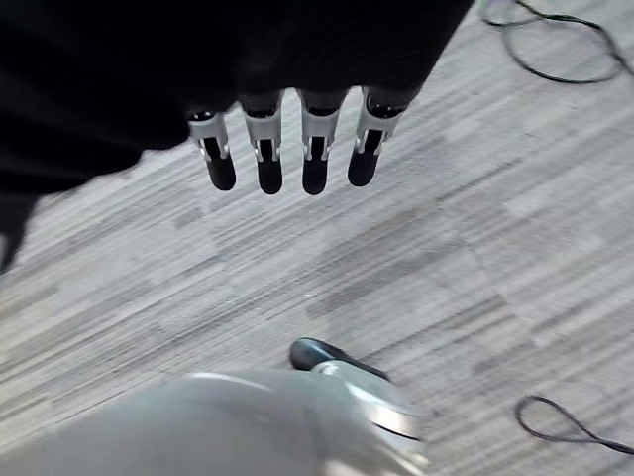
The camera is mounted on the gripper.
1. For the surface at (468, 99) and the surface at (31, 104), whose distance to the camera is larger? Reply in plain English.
Of the surface at (468, 99) and the surface at (31, 104), the more remote from the camera is the surface at (468, 99).
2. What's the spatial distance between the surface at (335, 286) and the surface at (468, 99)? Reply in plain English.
Going straight from the surface at (335, 286) to the surface at (468, 99) covers 44.1 cm.
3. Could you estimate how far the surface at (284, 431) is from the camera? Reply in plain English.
As far as I can tell, the surface at (284, 431) is 21.7 cm from the camera.
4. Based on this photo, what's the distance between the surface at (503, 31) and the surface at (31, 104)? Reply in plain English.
distance from the surface at (503, 31) to the surface at (31, 104) is roughly 81.3 cm
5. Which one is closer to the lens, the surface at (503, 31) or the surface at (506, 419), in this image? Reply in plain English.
Of the surface at (503, 31) and the surface at (506, 419), the shallower in depth is the surface at (506, 419).
